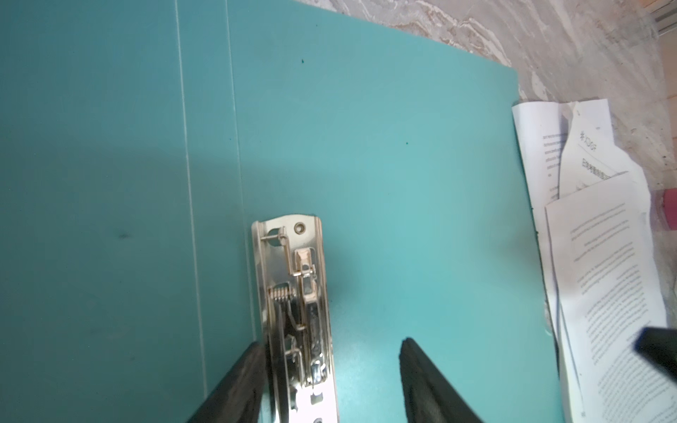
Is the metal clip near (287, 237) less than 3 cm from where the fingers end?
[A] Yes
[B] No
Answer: B
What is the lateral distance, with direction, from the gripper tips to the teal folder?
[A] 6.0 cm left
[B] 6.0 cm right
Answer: A
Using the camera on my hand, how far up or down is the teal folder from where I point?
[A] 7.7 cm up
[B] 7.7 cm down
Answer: A
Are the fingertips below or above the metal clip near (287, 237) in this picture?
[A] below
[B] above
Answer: A
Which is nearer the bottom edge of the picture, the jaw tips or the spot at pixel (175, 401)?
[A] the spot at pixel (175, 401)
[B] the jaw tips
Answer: A
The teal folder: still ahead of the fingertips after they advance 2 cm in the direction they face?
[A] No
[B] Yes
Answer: B
